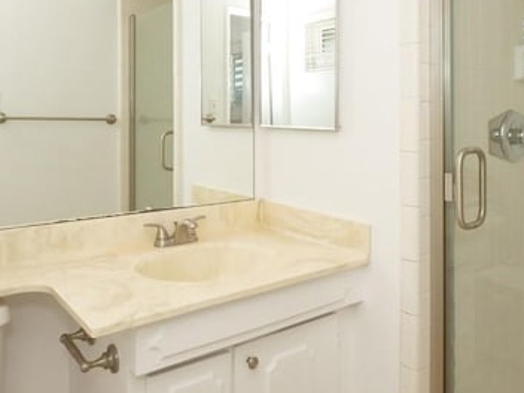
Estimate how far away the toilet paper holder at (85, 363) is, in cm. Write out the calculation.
Edge pixels: (64, 347), (117, 347)
True span ≈ 13.4 cm
Apparent span = 117 − 64 = 53 px
Focal length ≈ 470 px
Depth = focal length × true span ÷ apparent span = 470 × 13.4 ÷ 53 = 118.8 cm
